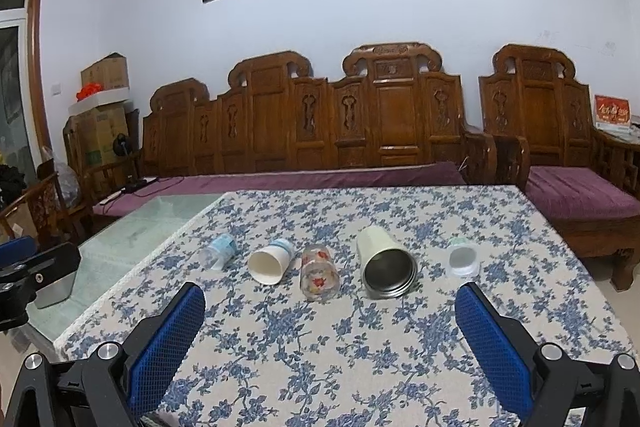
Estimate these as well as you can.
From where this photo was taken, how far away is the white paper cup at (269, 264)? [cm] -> Approximately 54 cm.
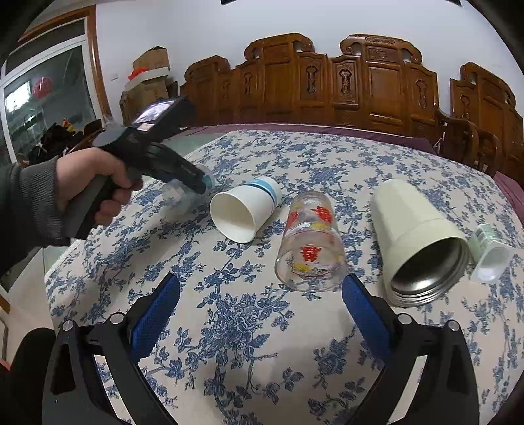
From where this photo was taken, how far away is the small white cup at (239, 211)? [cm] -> Approximately 24 cm.
